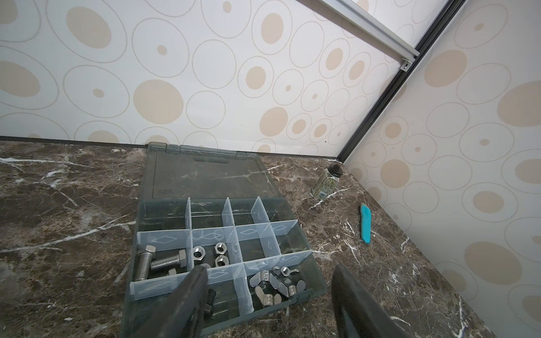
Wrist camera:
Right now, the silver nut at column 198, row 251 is 11.2 in from the gripper tips.
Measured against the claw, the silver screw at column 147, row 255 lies left.
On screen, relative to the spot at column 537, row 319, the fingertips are higher.
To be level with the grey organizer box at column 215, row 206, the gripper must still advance 10.0 in.
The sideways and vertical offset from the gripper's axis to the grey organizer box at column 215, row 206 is 4.1 in left and 5.9 in down.
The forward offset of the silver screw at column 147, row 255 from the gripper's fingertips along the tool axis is 5.5 in.
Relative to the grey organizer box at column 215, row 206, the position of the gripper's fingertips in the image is lower.
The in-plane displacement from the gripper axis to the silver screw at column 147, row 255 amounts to 7.0 in left and 5.8 in down.
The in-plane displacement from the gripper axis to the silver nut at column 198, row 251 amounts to 4.8 in left and 7.3 in down.
